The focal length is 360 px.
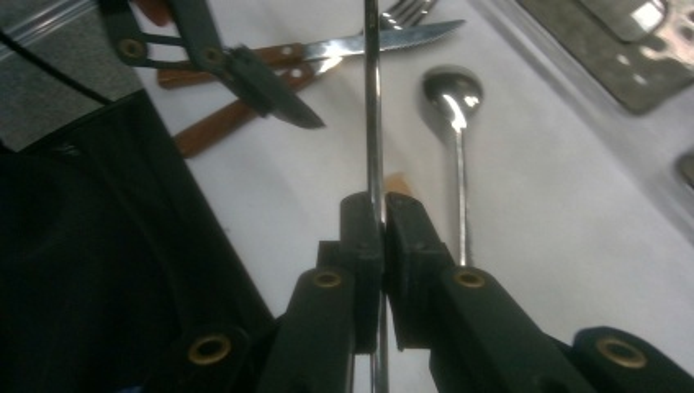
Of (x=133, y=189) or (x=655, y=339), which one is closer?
(x=655, y=339)

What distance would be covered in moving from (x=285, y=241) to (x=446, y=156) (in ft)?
0.359

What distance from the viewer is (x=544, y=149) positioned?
0.215 meters

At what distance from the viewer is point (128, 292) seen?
0.768 feet

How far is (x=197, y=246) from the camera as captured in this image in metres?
0.273

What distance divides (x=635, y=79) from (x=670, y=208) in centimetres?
7.7

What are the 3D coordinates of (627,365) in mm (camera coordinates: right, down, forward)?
(39, 24, 49)

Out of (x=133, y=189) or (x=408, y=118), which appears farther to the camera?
(x=133, y=189)

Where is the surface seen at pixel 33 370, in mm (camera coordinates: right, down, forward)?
(-173, 96, 196)

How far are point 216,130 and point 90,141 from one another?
0.551 ft

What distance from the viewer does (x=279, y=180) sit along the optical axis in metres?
0.218

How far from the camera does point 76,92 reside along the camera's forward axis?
983mm

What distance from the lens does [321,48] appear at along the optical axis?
0.762 ft

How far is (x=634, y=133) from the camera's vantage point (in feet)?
0.705

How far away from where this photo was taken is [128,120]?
11.92 inches

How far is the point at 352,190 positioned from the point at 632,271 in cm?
16.2

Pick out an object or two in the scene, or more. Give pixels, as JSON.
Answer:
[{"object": "thin polished metal rod", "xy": [374, 99]}, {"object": "fork", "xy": [410, 10]}, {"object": "wooden-handled knife", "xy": [385, 41]}]

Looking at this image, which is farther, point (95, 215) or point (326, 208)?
point (95, 215)
